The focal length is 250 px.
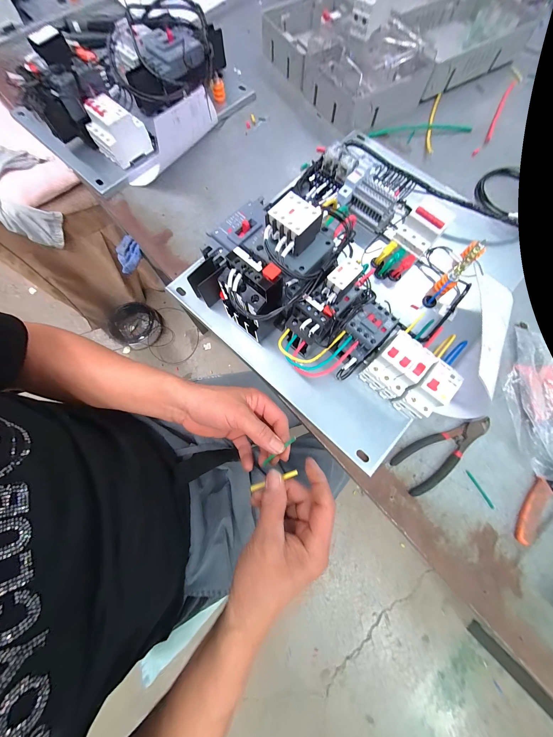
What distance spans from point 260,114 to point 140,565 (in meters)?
0.83

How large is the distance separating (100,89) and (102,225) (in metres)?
0.43

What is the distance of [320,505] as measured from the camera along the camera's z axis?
0.821ft

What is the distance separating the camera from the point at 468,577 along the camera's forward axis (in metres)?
0.32

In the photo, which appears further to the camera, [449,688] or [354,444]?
[449,688]

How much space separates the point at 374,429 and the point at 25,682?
37.2cm

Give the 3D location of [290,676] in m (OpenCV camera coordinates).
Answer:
(0.045, 0.952, 0.776)

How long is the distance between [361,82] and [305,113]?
0.12 metres

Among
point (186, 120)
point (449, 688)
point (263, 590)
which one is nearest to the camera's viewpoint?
point (263, 590)

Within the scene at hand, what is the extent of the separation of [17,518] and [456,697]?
1.27 metres

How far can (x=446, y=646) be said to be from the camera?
2.554 feet

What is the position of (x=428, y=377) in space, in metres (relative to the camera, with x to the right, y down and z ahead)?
(0.186, 0.011, 0.306)

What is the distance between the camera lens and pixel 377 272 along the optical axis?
1.385 ft

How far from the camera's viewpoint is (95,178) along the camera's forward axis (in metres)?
0.48

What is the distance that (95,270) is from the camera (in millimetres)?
891

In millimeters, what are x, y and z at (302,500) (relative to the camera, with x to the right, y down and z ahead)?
(28, 144, 273)

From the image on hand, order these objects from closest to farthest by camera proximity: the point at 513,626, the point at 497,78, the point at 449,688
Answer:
the point at 513,626 → the point at 497,78 → the point at 449,688

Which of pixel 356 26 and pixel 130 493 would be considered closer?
pixel 130 493

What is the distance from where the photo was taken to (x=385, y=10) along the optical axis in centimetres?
46.0

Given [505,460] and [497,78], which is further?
[497,78]

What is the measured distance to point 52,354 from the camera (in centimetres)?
29.7

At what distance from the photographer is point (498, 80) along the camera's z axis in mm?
590

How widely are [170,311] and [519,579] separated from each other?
1.21 metres
